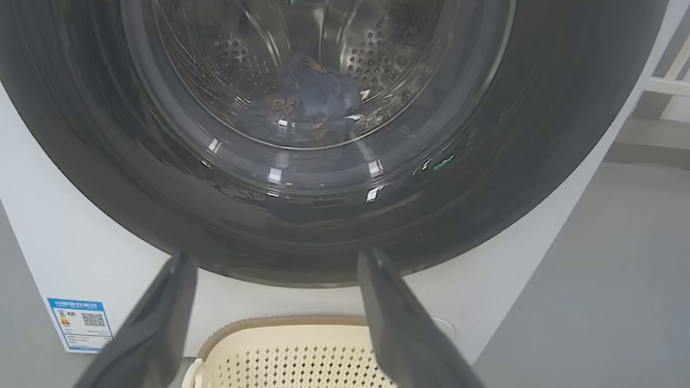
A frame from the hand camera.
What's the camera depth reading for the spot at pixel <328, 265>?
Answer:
0.394 m
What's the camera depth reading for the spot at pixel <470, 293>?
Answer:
0.509 m
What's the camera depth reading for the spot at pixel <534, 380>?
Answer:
0.622 m
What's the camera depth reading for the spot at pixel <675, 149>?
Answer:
1.346 m
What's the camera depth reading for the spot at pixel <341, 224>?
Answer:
0.381 m
